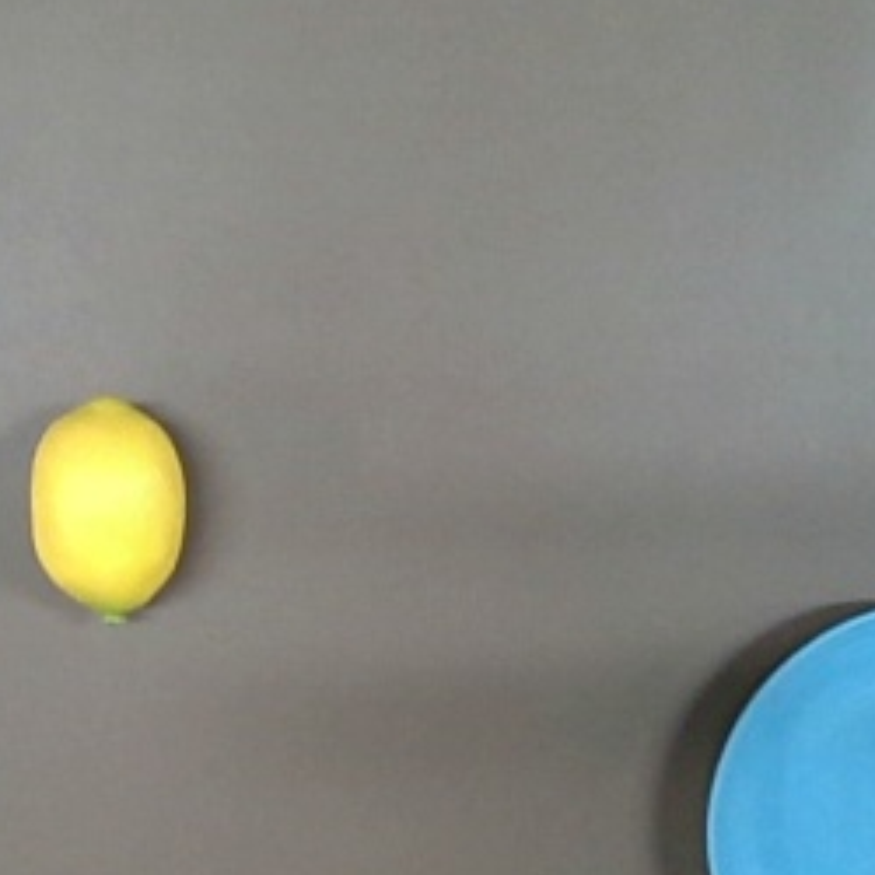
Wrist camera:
Which side edge of the image, right or left, would the lemon reach if pushed sideways along the longest route out? right
Does the lemon come after or before the image centre in a left-to-right scan? before
